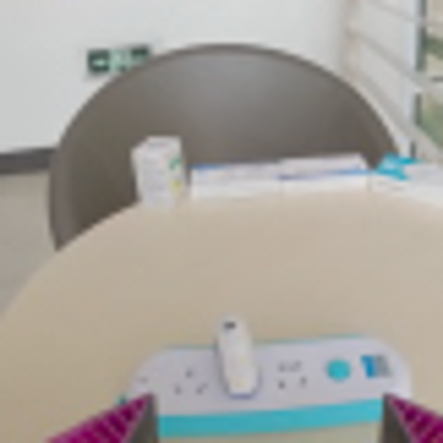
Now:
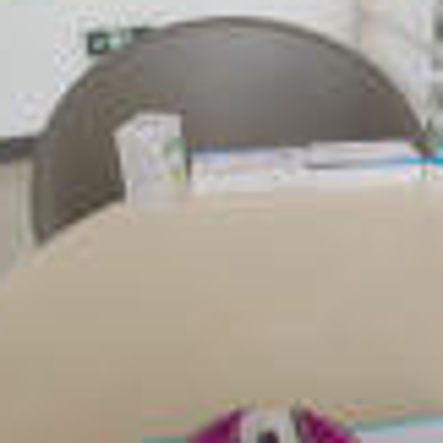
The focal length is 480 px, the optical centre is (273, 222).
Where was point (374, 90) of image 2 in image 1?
[350, 109]
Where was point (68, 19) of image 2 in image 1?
[70, 38]
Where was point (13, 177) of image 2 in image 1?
[20, 188]
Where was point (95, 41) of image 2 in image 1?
[97, 59]
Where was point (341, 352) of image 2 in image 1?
[294, 304]
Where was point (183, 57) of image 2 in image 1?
[180, 81]
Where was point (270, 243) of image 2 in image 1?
[248, 234]
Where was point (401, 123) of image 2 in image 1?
[374, 140]
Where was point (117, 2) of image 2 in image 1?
[117, 23]
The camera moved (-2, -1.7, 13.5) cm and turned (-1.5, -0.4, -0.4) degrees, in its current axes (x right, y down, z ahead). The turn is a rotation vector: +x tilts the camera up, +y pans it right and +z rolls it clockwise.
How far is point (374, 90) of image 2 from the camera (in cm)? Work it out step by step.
Match in image 1: (350, 109)
Lens distortion: too large to triangulate
Estimated depth ≈ 100.1 cm
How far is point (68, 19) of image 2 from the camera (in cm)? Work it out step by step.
Match in image 1: (70, 38)
Lens distortion: too large to triangulate
Estimated depth ≈ 200.1 cm
